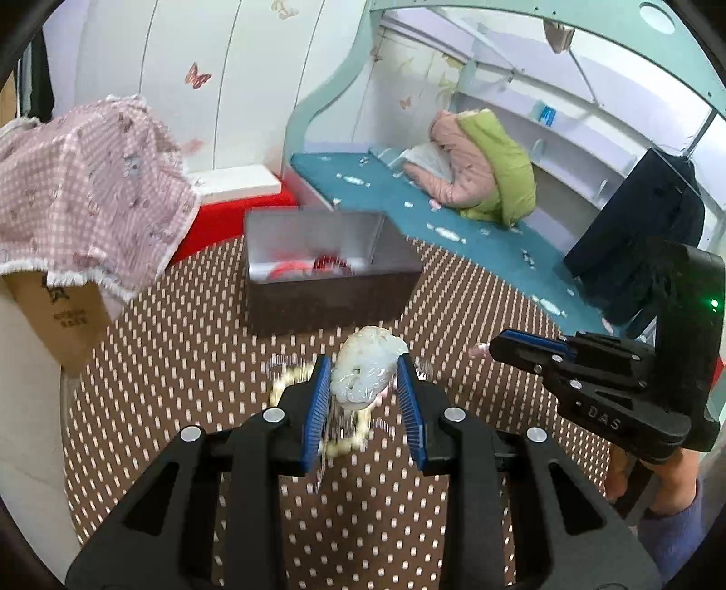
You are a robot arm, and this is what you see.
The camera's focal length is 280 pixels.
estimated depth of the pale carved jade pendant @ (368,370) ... 121 mm
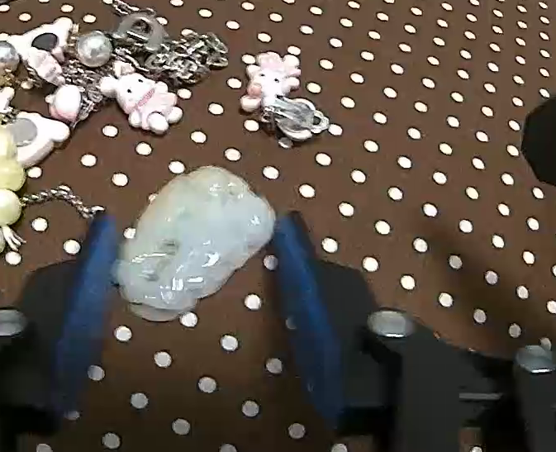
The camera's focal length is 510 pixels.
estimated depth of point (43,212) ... 128 mm
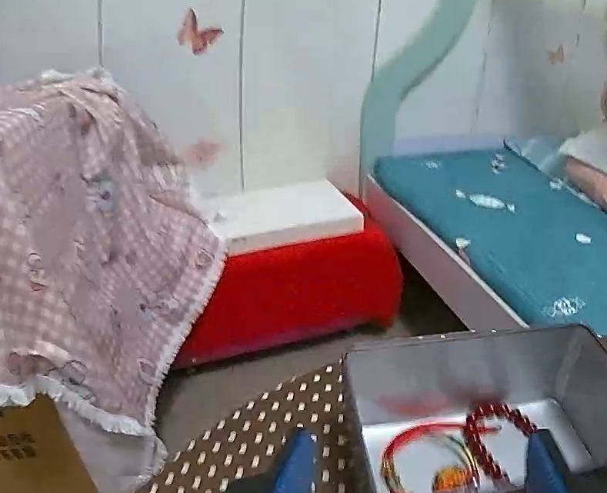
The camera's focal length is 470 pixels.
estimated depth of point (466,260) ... 1010 mm
